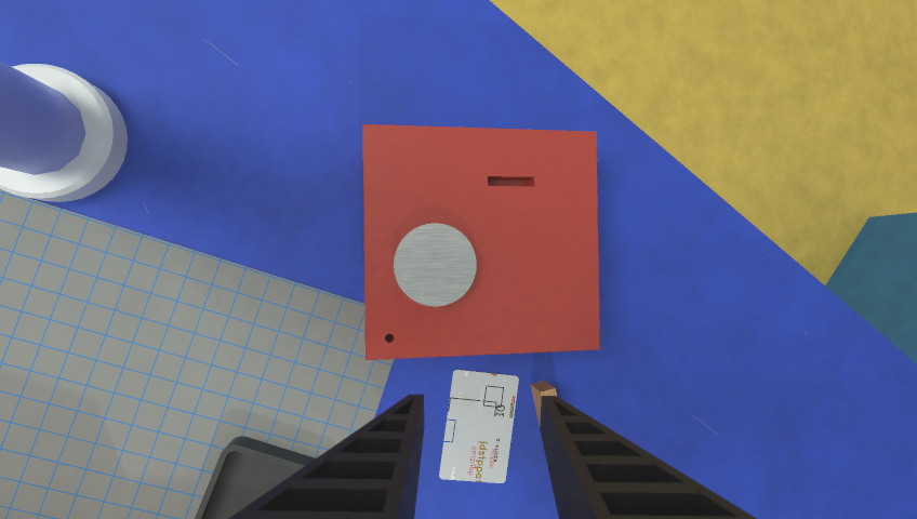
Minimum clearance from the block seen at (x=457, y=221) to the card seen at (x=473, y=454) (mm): 22
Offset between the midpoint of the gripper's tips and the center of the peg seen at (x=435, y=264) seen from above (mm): 47
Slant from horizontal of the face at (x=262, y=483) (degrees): 0
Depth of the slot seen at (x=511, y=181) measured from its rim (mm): 13
